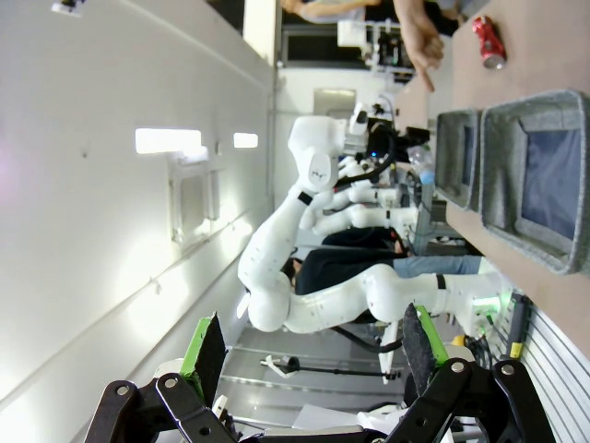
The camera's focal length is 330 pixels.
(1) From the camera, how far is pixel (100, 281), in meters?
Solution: 1.923
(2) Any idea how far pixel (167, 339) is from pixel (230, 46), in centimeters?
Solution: 329.5
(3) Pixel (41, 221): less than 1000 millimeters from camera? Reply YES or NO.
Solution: NO
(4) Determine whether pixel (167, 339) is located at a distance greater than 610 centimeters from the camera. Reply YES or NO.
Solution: NO
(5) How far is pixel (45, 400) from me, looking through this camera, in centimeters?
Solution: 136.0
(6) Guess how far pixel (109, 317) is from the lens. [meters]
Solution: 1.968
